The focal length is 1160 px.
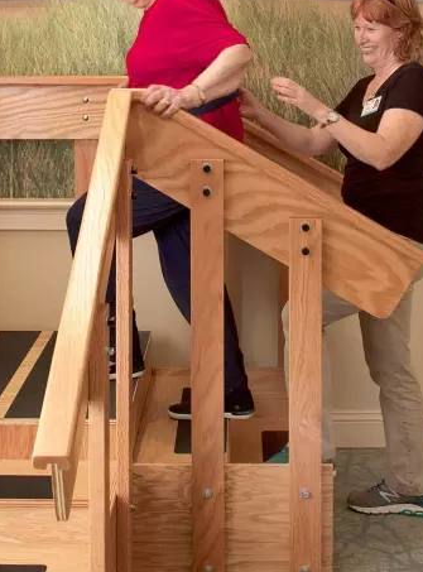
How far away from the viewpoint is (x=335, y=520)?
3.28m

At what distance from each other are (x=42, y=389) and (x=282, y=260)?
2.47 feet

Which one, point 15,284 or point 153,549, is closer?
point 153,549

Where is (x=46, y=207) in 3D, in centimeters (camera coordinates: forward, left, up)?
(385, 55, 26)

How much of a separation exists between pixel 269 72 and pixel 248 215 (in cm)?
120

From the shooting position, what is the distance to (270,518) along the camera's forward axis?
9.37 ft

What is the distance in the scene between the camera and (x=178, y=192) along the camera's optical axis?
2.72m

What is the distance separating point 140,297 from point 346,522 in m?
1.10

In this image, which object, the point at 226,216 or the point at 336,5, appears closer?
the point at 226,216

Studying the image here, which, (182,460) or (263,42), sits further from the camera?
(263,42)

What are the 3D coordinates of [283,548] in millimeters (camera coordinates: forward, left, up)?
(2870, -177, -645)

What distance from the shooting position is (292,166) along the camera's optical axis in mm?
3501

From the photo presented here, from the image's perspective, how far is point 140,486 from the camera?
287 centimetres

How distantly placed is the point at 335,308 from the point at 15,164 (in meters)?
1.41

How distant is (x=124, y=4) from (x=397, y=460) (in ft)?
5.59

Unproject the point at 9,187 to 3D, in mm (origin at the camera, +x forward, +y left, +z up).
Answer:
(3882, 673, 328)

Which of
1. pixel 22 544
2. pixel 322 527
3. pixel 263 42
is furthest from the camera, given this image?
pixel 263 42

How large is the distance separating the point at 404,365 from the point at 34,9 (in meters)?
1.67

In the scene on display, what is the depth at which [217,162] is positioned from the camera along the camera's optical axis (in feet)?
8.82

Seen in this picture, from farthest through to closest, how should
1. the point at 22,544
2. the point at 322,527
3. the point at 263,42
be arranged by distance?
the point at 263,42 > the point at 322,527 > the point at 22,544

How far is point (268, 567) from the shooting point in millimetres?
2886

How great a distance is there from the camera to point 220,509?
9.32 ft

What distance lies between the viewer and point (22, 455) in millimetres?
2826
